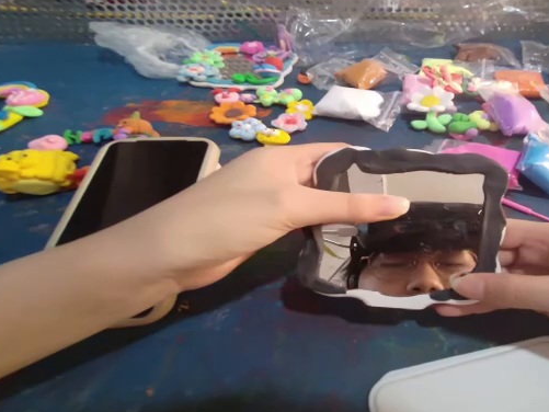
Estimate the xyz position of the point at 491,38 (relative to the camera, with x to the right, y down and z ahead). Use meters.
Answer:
(0.264, -0.286, 0.365)

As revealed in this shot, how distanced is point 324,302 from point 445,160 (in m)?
0.129

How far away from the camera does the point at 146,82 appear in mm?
438

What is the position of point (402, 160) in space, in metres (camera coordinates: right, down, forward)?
(0.063, -0.031, 0.167)

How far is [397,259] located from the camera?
360 millimetres

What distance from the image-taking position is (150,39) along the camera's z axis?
16.94 inches

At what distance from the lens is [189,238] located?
0.157 meters

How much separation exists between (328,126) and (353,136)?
0.099 ft

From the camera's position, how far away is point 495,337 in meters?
0.168

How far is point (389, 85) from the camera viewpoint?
346 millimetres

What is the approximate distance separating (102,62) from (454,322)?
20.45 inches

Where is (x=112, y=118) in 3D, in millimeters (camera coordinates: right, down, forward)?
(-139, -109, 390)

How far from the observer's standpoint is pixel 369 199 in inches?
6.36

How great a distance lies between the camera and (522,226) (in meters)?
0.144

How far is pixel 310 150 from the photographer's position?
0.189m
